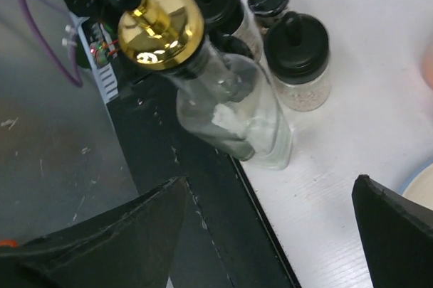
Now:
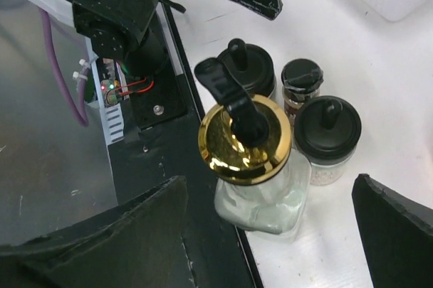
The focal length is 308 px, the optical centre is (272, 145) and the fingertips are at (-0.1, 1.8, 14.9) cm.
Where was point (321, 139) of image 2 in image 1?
[291, 57]
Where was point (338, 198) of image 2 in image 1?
[326, 120]
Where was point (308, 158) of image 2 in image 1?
[282, 78]
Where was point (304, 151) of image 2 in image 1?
[276, 72]
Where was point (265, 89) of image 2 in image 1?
[233, 19]
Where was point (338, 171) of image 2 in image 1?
[321, 91]
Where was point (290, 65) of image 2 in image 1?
out of view
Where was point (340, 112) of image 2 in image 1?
[301, 24]
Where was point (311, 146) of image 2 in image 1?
[283, 66]
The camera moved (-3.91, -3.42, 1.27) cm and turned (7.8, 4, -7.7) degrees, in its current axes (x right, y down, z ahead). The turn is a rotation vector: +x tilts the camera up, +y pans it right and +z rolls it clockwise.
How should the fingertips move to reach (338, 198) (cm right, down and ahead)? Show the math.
Match in image 1: (326, 120)
Lens distortion: small
With the camera's turn undone = (326, 120) rotated by (-7.8, -4, 7.7) degrees = (304, 168)
Parallax in x = 304 − 338 = -34 px
Pixels from centre = 304 − 272 = 32 px
Depth = (focal length × move right − pixels from centre × move ahead) ÷ parallax = (308 × (-3.91) − 32 × 1.27) ÷ (-34) = (-1204.28 − 40.64) ÷ (-34) = -1244.92 ÷ (-34) = 36.6 cm
Right of the camera = (x − centre x) × depth ÷ focal length = (338 − 272) × 36.6 ÷ 308 = 7.8 cm
Down from the camera = (y − centre y) × depth ÷ focal length = (198 − 145) × 36.6 ÷ 308 = 6.3 cm
From the fingertips = (right, down, depth) − fingertips = (7.8, 6.3, 36.6) − (-0.1, 1.8, 14.9) = (7.9, 4.5, 21.7) cm
Between the fingers? no
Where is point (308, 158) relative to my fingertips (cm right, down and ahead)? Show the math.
Match in image 1: (282, 78)
Lens distortion: small
With the camera's turn undone = (282, 78) rotated by (-7.8, -4, 7.7) degrees = (266, 121)
Parallax in x = 266 − 308 = -42 px
Pixels from centre = 266 − 272 = -6 px
Depth = (focal length × move right − pixels from centre × move ahead) ÷ parallax = (308 × (-3.91) − (-6) × 1.27) ÷ (-42) = (-1204.28 − (-7.62)) ÷ (-42) = -1196.66 ÷ (-42) = 28.5 cm
Right of the camera = (x − centre x) × depth ÷ focal length = (308 − 272) × 28.5 ÷ 308 = 3.3 cm
Down from the camera = (y − centre y) × depth ÷ focal length = (158 − 145) × 28.5 ÷ 308 = 1.2 cm
From the fingertips = (right, down, depth) − fingertips = (3.3, 1.2, 28.5) − (-0.1, 1.8, 14.9) = (3.4, -0.6, 13.6) cm
Between the fingers? no
